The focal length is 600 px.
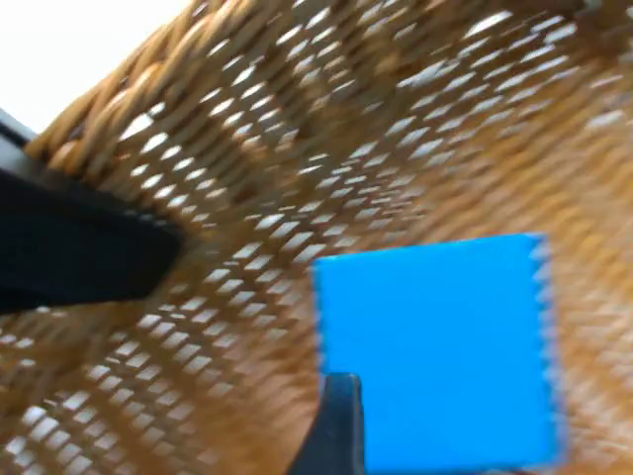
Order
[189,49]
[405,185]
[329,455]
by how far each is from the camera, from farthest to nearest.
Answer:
[405,185] > [189,49] > [329,455]

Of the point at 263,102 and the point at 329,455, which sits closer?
the point at 329,455

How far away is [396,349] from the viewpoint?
140 millimetres

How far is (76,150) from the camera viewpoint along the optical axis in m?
0.150

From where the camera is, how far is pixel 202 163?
18.1 centimetres

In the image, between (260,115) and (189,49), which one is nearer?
(189,49)

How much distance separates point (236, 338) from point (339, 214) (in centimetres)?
5.9

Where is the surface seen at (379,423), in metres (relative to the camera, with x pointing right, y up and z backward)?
(0.015, -0.038, -0.138)

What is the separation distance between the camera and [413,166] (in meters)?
0.224

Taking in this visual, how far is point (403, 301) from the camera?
14.0 cm

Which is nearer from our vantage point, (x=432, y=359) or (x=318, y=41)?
(x=432, y=359)

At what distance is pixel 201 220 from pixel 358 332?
78 mm

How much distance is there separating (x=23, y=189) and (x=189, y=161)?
0.178 ft

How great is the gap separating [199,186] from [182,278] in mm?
37

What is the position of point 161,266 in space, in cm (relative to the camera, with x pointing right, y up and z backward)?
(-4.5, -0.3, -17.7)

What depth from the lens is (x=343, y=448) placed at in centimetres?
8.7

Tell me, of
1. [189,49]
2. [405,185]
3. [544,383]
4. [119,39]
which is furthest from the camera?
[119,39]

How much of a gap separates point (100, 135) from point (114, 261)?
0.035 metres

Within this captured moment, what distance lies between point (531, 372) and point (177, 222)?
4.34 inches

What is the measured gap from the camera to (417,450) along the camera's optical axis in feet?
0.446

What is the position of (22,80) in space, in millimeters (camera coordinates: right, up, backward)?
(-185, 110, -383)

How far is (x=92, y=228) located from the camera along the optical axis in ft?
0.505

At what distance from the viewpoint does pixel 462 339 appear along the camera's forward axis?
0.453 feet
